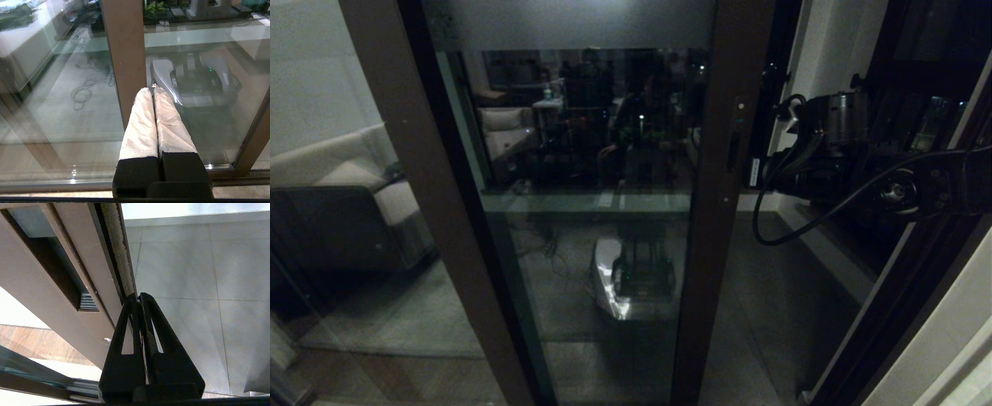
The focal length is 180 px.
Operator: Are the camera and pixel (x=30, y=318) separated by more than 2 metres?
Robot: nope
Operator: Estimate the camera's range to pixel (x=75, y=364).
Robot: 1.15 metres
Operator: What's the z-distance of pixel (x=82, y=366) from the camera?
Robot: 1.12 metres
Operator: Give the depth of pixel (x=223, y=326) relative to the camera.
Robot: 1.19 metres
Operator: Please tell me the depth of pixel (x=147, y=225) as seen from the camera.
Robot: 1.69 metres
